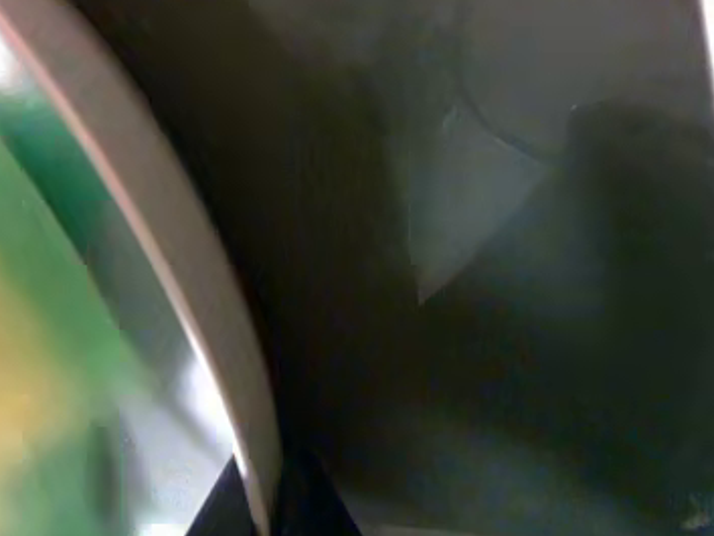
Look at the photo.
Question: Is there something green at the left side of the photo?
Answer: Yes, there is.

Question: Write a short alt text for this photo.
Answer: A blurry close-up of a curved rim beside a dark, shadowy surface.

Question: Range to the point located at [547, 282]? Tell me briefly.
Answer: Around 0.067 m.

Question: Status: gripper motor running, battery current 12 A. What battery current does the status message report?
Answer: The status message reports a battery current of 12 A.

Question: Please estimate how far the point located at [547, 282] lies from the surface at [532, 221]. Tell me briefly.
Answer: Estimated: 0.006 m.

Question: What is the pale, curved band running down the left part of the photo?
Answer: A curved rim or edge

